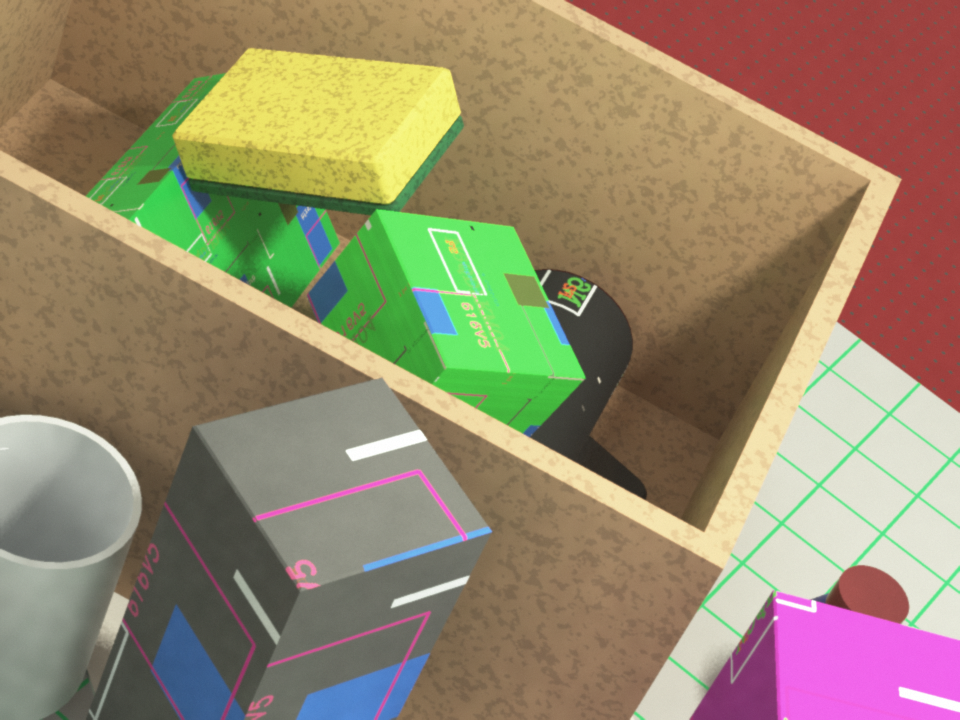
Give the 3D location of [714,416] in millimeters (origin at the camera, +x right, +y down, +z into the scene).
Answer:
(108, 26, 1136)

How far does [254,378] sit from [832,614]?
22.0cm

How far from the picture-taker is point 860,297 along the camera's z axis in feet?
8.60

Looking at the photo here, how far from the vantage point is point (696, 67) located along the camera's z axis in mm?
2814

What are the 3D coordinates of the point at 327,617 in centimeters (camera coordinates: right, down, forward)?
(-4.8, 8.0, 77.0)

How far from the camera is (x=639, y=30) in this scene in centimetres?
282.8

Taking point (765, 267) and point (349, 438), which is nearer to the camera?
point (349, 438)

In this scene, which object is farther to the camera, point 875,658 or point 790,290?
point 790,290

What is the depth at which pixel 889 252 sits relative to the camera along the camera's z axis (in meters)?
2.69

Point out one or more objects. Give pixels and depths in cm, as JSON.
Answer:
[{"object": "sponge", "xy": [320, 131], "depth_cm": 97.6}]

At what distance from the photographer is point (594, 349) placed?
41.91 inches

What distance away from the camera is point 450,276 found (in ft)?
3.14

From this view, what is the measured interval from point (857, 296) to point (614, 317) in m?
1.57

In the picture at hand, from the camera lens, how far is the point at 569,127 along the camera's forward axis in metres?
1.07

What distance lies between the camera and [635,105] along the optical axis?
105.3 cm

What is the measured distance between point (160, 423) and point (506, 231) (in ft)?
0.57

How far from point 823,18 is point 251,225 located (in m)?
2.02

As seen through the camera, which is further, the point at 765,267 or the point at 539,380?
the point at 765,267
